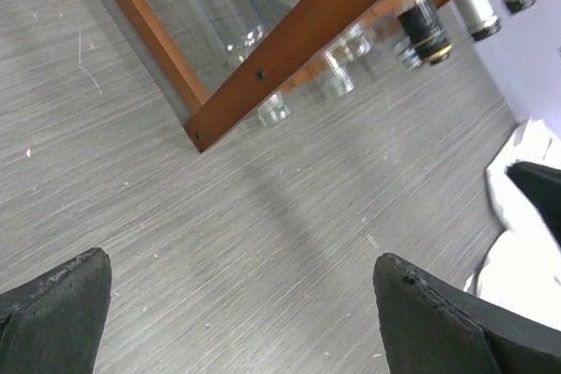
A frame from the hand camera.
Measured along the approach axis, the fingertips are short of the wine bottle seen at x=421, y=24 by 274 mm.
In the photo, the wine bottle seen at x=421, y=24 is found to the right of the gripper.
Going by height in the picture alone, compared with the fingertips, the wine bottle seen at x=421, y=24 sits higher.
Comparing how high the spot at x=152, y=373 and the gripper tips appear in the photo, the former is lower.
